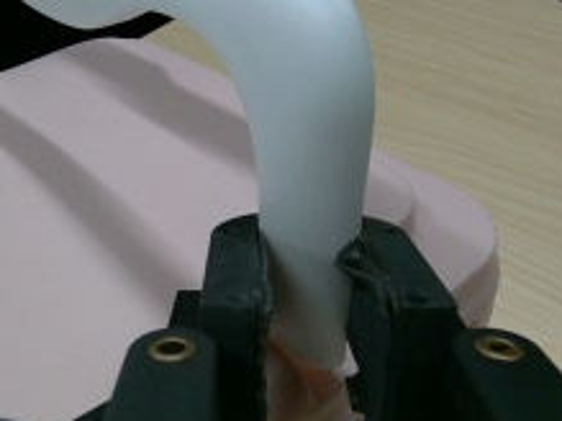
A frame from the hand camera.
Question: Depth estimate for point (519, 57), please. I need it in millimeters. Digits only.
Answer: 471

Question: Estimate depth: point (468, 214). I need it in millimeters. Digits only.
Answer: 170

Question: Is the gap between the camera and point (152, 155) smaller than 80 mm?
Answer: nope

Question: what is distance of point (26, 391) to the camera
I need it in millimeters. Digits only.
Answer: 102

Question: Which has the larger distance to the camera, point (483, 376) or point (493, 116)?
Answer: point (493, 116)

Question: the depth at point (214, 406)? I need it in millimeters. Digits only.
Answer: 59

